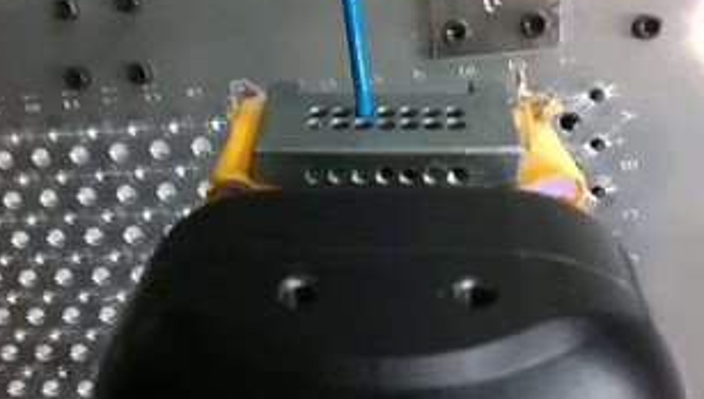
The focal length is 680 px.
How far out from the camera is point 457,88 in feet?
0.933

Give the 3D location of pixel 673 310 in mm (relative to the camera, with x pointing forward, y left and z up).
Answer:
(291, -136, -47)

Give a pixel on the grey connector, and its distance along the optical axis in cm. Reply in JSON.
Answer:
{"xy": [384, 131], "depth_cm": 12.1}

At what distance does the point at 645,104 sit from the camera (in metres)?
0.271

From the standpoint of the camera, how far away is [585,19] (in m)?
0.267

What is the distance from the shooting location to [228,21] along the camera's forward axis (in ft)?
0.968

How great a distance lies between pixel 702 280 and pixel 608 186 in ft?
0.183

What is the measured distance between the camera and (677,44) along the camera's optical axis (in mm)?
264

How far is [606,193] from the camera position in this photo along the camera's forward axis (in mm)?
283

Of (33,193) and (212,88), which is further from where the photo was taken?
(33,193)

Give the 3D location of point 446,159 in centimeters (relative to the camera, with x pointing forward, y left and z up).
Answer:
(11.6, -1.6, 0.7)

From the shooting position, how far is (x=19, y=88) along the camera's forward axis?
0.322m

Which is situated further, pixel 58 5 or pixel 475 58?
pixel 58 5

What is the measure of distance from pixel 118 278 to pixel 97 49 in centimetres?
11.0

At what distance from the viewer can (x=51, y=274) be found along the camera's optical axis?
34.5 centimetres

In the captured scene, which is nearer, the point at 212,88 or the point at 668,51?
the point at 668,51

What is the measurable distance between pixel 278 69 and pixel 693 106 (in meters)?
0.170

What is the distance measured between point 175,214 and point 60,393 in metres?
0.121
